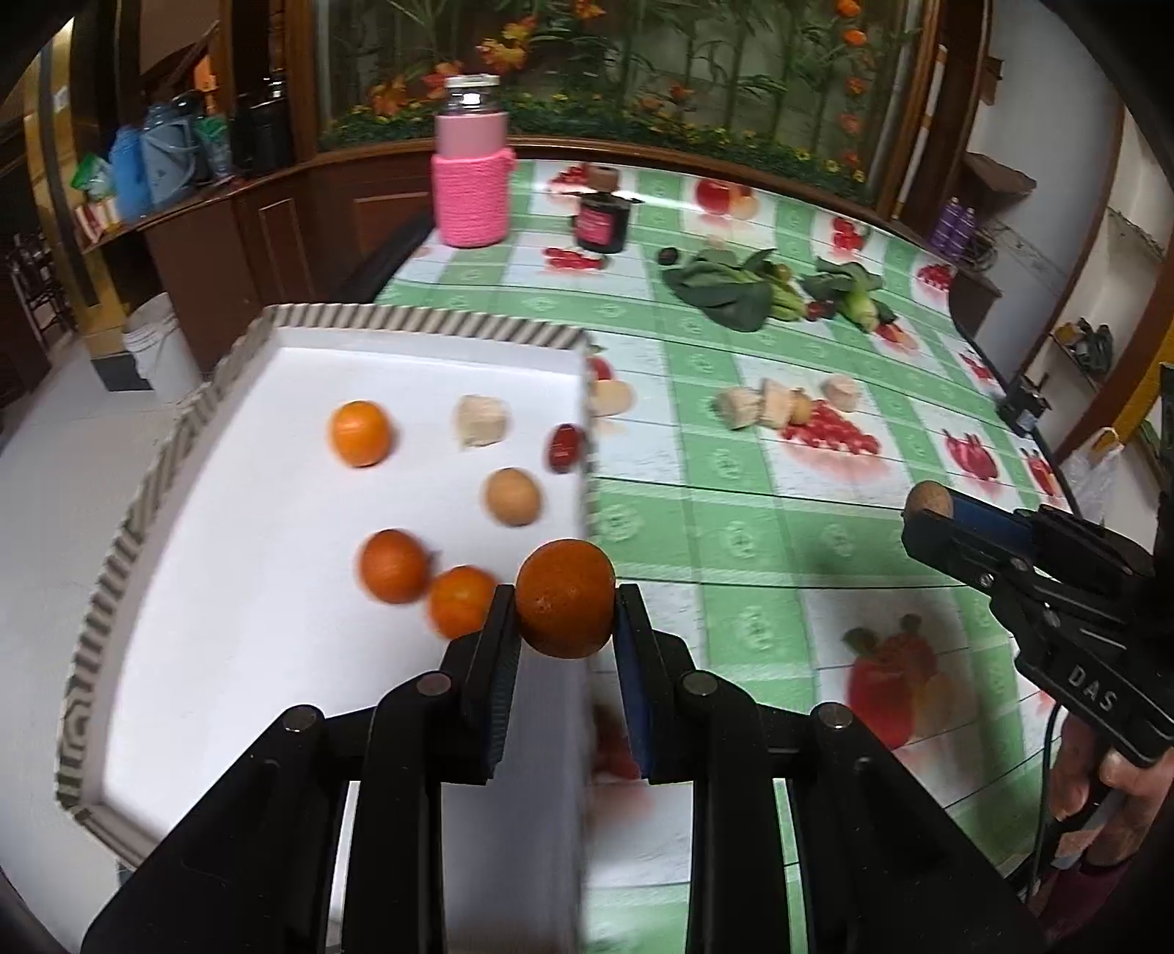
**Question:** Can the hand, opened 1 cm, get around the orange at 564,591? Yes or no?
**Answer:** No.

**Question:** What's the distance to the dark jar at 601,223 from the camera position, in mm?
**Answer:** 402 mm.

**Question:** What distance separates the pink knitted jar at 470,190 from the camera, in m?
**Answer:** 0.363 m.

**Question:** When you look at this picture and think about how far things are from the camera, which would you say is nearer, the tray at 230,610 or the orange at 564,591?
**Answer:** The orange.

